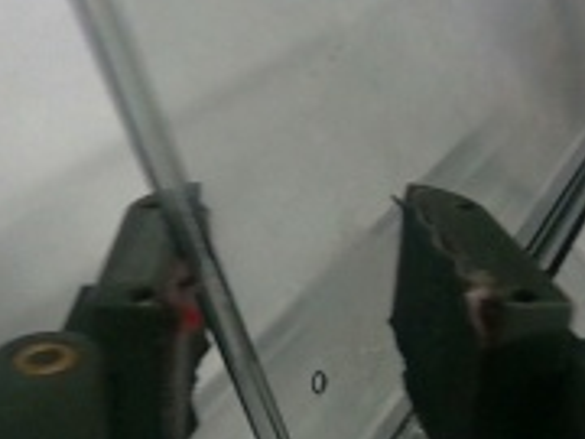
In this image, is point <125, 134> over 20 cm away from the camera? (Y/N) N
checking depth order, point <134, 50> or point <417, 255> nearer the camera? point <417, 255>
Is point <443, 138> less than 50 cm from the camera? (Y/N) Y
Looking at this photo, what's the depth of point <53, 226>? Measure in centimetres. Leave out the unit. 14.1
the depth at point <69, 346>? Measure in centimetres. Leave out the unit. 7.2
